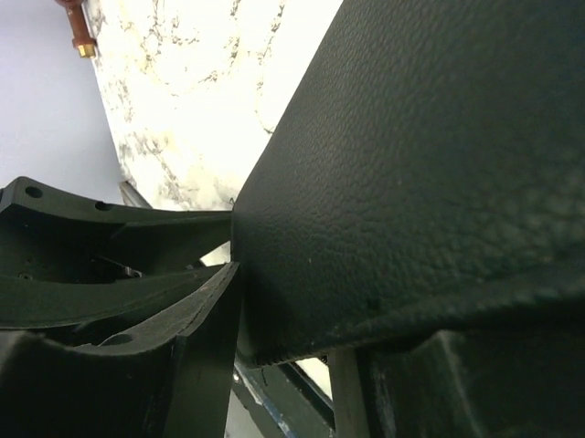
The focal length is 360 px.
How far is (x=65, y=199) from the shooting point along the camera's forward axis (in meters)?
0.183

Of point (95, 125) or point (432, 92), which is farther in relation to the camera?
point (95, 125)

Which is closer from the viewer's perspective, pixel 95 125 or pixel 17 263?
pixel 17 263

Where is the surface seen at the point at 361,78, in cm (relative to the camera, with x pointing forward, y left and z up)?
(8.9, -1.7, 3.6)

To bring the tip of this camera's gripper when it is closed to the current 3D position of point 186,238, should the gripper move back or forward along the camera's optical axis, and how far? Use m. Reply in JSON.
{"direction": "forward", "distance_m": 0.063}

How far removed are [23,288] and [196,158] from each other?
0.152m

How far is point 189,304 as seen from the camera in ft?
0.315

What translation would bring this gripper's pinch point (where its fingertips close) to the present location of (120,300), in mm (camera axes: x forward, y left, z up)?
(12, 73, -16)

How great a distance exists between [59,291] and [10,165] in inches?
22.17

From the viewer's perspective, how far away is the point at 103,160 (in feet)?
2.124

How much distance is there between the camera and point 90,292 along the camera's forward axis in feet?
0.519

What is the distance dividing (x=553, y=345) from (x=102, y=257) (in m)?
0.214

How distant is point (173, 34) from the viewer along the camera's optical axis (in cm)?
23.8

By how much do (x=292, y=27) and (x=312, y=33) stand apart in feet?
0.042

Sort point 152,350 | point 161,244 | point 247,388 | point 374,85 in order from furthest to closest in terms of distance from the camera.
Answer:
point 247,388, point 161,244, point 374,85, point 152,350

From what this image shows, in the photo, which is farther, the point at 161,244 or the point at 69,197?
the point at 161,244

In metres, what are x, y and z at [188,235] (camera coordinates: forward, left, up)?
(0.212, 0.063, -0.009)

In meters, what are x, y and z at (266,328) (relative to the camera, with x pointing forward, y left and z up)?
(0.120, 0.010, -0.036)

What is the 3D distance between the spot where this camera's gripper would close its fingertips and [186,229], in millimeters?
83

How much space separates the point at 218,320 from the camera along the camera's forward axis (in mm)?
100

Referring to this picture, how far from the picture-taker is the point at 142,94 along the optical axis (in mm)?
352

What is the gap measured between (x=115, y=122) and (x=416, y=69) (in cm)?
54.8

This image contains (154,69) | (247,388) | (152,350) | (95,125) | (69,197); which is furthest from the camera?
(95,125)

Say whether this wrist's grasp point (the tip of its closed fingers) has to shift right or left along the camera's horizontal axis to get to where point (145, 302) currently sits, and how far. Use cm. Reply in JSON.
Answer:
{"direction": "left", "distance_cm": 6.3}

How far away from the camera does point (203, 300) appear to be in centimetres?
9.8

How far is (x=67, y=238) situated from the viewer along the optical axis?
0.606 ft
